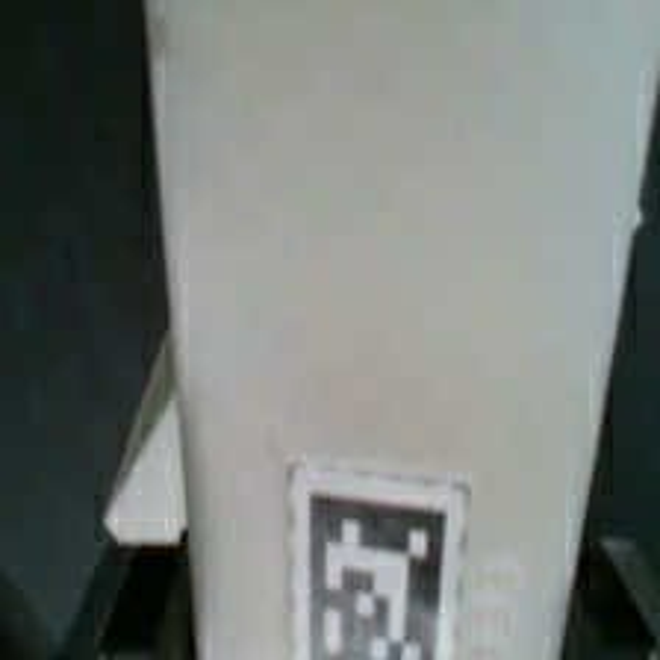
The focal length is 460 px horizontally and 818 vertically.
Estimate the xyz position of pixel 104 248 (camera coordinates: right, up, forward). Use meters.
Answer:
(-0.116, 0.021, 0.235)

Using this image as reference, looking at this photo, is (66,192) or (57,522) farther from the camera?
(57,522)

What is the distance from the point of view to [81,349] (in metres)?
0.24

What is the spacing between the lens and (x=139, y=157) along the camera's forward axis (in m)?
0.23

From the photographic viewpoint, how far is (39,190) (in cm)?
22.6

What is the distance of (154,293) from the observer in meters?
0.24

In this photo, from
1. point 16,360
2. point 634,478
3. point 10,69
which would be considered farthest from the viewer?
point 634,478

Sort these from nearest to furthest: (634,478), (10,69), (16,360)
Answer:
(10,69) < (16,360) < (634,478)

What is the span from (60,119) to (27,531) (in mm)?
136

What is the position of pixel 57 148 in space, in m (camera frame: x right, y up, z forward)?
(-0.132, 0.047, 0.223)

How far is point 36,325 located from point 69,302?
0.02 m

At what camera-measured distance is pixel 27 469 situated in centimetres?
25.6

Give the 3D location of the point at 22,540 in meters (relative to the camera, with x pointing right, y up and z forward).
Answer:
(-0.178, -0.069, 0.265)

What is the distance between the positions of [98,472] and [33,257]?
0.239ft

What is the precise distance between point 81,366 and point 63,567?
0.245ft

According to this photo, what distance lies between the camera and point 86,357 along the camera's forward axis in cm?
24.6

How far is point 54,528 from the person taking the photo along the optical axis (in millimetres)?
265

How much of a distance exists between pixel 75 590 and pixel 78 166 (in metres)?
0.14

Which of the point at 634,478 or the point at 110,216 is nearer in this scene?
the point at 110,216

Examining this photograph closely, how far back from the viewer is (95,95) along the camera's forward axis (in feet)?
0.72

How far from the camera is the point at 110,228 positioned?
233 millimetres
